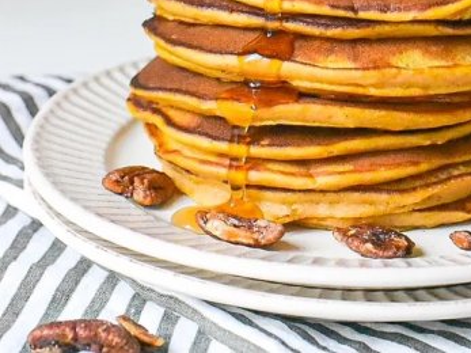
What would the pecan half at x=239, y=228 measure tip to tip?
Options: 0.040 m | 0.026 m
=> 0.026 m
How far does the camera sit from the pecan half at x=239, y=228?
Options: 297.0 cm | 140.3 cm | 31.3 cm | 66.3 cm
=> 66.3 cm
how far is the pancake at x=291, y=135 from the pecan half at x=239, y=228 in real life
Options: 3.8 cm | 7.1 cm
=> 3.8 cm
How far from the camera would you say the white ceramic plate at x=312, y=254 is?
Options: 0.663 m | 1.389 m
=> 0.663 m
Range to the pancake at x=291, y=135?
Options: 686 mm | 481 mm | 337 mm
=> 686 mm
